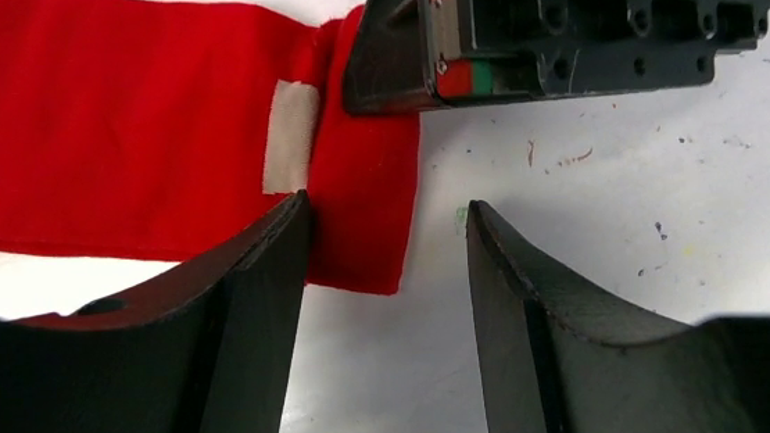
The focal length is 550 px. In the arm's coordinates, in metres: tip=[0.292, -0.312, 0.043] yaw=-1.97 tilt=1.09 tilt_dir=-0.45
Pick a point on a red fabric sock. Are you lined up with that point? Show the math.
Red fabric sock: at (121, 111)
Spot straight below the gripper: (384, 216)
Error right in the image: about -0.085 m
Error up in the image: about 0.031 m
Image right, in the arm's axes = (cos(yaw), sin(yaw)) = (cos(-1.97), sin(-1.97)) = (-0.389, -0.921)
Image up, in the arm's axes = (-sin(yaw), cos(yaw)) = (0.921, -0.389)
Move = error right * image right + error up * image up = -0.085 * (-0.389, -0.921) + 0.031 * (0.921, -0.389) = (0.062, 0.066) m
Target = tip + move = (0.292, -0.312) + (0.062, 0.066) = (0.354, -0.246) m
Length of the move = sqrt(0.062^2 + 0.066^2) = 0.091 m
Lined up (within 0.02 m)? 0.091 >= 0.02, so no
